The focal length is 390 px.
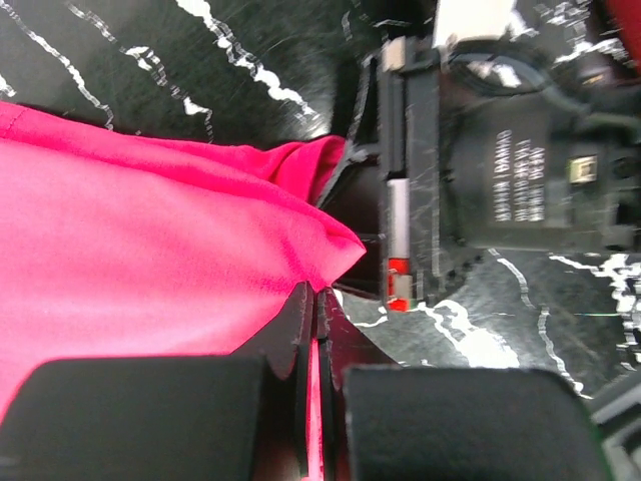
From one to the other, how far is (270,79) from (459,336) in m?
0.19

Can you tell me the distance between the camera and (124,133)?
19.8 cm

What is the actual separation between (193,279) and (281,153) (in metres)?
0.08

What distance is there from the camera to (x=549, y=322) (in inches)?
10.12

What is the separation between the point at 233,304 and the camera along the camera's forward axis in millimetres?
153

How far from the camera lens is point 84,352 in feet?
0.57

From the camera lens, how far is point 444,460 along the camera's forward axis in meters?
0.03

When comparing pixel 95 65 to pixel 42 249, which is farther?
pixel 95 65

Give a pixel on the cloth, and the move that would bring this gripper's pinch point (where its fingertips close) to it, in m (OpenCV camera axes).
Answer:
(150, 261), offset (-0.066, -0.013, 0.005)

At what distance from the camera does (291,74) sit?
0.20 m

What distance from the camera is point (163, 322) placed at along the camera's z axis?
0.530 feet

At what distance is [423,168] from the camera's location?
0.13 m

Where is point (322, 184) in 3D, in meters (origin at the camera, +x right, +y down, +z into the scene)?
(0.000, -0.028, 0.185)

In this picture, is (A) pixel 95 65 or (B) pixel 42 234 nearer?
(B) pixel 42 234

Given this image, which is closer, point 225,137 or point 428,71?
point 428,71

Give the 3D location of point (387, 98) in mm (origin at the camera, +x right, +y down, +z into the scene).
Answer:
(23, -51, 137)

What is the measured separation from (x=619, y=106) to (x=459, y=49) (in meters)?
0.05

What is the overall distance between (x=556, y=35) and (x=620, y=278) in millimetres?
158
